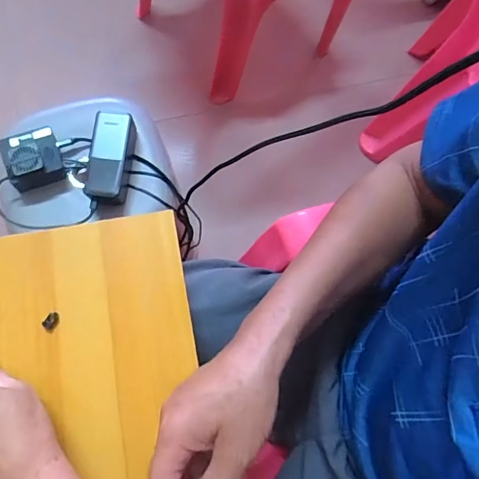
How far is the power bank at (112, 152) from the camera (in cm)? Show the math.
Endpoints: (117, 112), (102, 203)
Actual size ≈ 13.6 cm
Size in pixels = √((117 - 102)² + (203 - 112)²) = 92 px
Focal length ≈ 420 px
Depth = focal length × actual size / size in pixels = 420 × 13.6 / 92 = 62.1 cm
